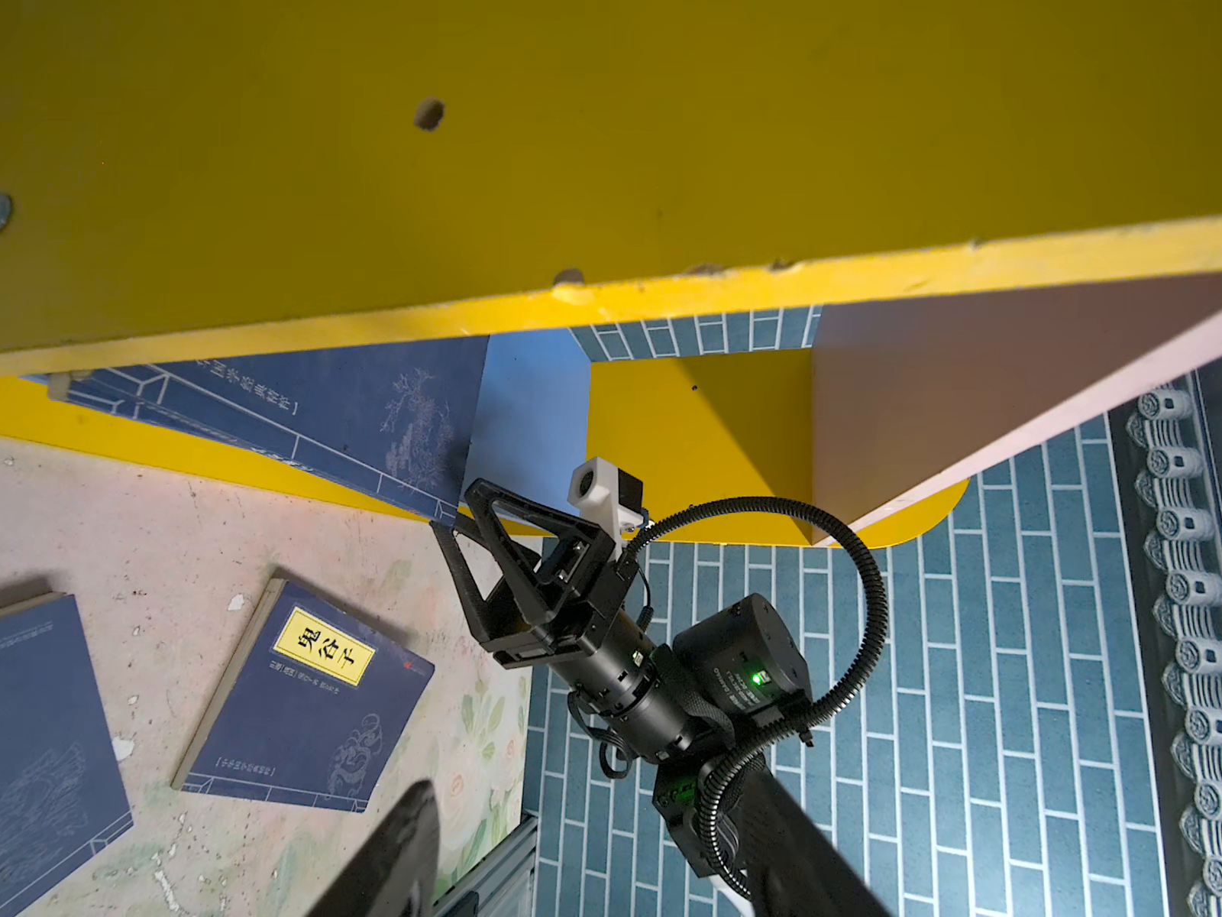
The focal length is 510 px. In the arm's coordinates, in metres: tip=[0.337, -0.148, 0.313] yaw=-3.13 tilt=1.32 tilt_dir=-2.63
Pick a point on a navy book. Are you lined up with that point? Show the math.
Navy book: at (1, 794)
Spot straight below the gripper: left of the image
Gap right in the image ~ 0.063 m
Gap up in the image ~ -0.067 m
Image right, in the arm's axes = (cos(yaw), sin(yaw)) = (cos(-3.13), sin(-3.13)) = (-1.000, -0.012)
Image up, in the arm's axes = (-sin(yaw), cos(yaw)) = (0.012, -1.000)
Move = gap right * image right + gap up * image up = 0.063 * (-1.000, -0.012) + (-0.067) * (0.012, -1.000) = (-0.064, 0.066) m
Goal = tip + move = (0.337, -0.148) + (-0.064, 0.066) = (0.273, -0.082) m
Distance to move = sqrt((-0.064)**2 + 0.066**2) = 0.092 m
Lined up (within 0.02 m)? 0.092 >= 0.02, so no
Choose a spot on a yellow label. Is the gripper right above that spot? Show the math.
Yellow label: at (311, 641)
Spot straight below the gripper: left of the image
Gap right in the image ~ 0.232 m
Gap up in the image ~ -0.041 m
Image right, in the arm's axes = (cos(yaw), sin(yaw)) = (cos(-3.13), sin(-3.13)) = (-1.000, -0.012)
Image up, in the arm's axes = (-sin(yaw), cos(yaw)) = (0.012, -1.000)
Move = gap right * image right + gap up * image up = 0.232 * (-1.000, -0.012) + (-0.041) * (0.012, -1.000) = (-0.232, 0.038) m
Goal = tip + move = (0.337, -0.148) + (-0.232, 0.038) = (0.105, -0.110) m
Distance to move = sqrt((-0.232)**2 + 0.038**2) = 0.235 m
Lined up (within 0.02 m)? 0.235 >= 0.02, so no
